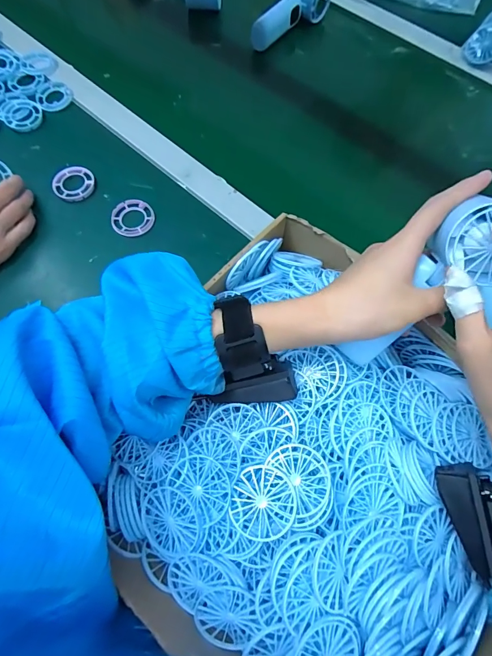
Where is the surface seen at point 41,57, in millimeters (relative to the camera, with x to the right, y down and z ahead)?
(-325, -429, 602)

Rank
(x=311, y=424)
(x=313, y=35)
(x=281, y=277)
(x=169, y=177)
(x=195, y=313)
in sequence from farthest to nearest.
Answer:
(x=313, y=35), (x=169, y=177), (x=281, y=277), (x=311, y=424), (x=195, y=313)

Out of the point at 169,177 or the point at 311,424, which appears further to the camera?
the point at 169,177

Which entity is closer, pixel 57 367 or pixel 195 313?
pixel 57 367

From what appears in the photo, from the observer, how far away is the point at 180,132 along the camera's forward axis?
1.768 ft

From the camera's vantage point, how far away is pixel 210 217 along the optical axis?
47.6 cm

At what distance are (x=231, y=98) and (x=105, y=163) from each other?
22.0cm

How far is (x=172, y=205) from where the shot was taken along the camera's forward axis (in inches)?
19.13

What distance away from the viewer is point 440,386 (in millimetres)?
337

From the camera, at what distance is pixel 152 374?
9.94 inches

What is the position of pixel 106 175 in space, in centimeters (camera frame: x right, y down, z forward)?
(-18.7, -20.4, 50.8)

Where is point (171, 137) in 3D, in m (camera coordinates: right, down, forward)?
(-0.105, -0.268, 0.532)

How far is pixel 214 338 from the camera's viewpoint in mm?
269

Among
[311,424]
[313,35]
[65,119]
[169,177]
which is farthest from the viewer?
[313,35]

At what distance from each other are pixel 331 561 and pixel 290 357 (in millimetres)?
157

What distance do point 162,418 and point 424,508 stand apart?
8.47 inches

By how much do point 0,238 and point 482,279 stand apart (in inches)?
19.28

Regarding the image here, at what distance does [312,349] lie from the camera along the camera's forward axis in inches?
13.16

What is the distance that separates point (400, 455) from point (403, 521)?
0.05m

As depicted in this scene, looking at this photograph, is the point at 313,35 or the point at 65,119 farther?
the point at 313,35

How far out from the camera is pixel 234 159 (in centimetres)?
54.0

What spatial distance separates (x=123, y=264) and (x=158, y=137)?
1.099 feet

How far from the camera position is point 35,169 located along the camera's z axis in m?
0.52
